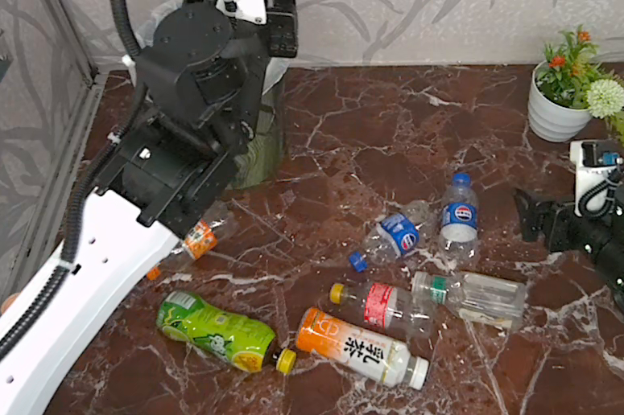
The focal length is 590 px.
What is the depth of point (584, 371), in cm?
85.1
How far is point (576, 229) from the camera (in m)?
0.719
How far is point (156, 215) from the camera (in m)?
0.432
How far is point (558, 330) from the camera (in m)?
0.886
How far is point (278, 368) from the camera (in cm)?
81.5
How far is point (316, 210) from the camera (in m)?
1.023
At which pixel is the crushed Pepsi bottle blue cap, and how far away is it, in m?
(398, 234), 0.940 m
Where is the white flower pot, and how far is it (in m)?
(554, 121), 1.053 m
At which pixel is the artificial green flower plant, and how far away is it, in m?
(572, 71), 1.009 m
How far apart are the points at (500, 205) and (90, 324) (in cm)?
75.1
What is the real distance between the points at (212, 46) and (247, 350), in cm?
54.6
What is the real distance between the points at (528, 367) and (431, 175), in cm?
35.2
